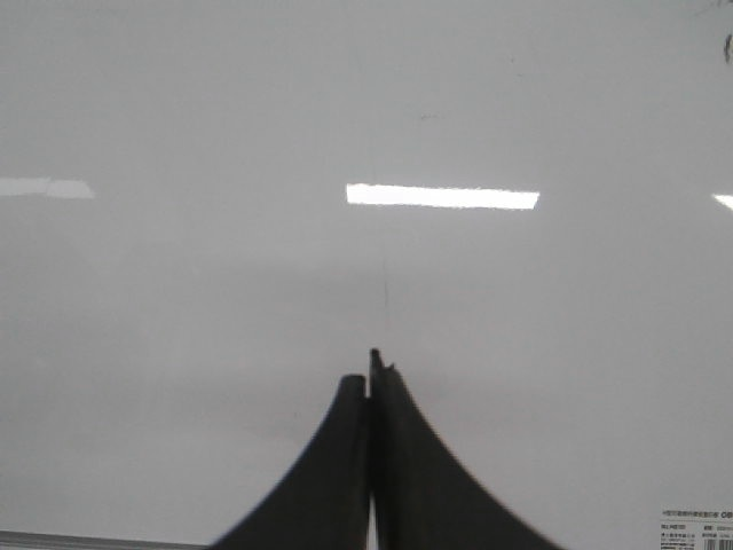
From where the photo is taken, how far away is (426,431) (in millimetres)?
88

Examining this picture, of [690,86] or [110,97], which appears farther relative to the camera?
[110,97]

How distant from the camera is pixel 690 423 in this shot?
0.294m

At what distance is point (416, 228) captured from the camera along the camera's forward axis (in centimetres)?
30.4

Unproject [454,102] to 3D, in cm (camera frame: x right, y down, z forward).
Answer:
(4.9, -8.5, 30.3)

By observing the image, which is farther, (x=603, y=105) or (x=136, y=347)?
(x=136, y=347)

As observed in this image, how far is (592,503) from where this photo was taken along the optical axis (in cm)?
29.9

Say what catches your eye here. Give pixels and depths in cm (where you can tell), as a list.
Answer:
- grey edge strip (69, 539)
- small printed label (693, 531): 29.4 cm
- board (367, 103): 30.7 cm

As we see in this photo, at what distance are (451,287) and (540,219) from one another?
0.191 ft

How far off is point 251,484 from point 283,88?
0.220 m

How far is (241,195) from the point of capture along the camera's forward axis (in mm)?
314

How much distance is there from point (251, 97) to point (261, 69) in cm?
1.7

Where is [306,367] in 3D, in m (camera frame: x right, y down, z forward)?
(-0.031, 0.058, 0.309)

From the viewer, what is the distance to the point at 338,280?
1.010ft

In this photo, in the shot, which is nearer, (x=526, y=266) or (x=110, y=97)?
(x=526, y=266)

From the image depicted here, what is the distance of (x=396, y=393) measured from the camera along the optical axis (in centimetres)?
10.2

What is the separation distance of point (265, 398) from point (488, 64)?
0.217m

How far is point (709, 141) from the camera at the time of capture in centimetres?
29.3
